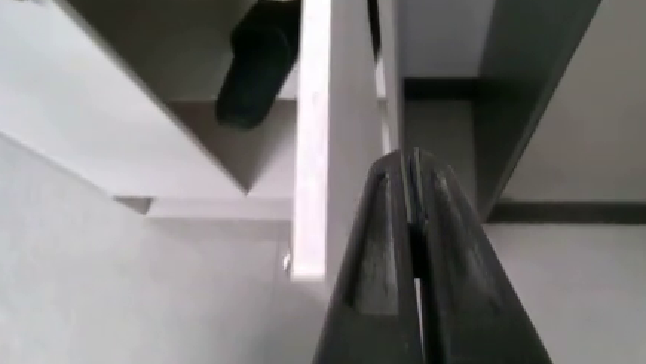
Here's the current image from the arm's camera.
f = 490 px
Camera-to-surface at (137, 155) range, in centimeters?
80.8 cm
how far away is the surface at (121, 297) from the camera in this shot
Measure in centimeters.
108.1 cm
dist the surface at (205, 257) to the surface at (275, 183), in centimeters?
27.3 cm
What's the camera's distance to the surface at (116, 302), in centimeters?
108.1 cm
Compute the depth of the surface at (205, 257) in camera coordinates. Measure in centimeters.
105.8 cm
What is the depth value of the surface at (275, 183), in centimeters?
90.4 cm
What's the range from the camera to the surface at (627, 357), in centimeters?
88.6 cm
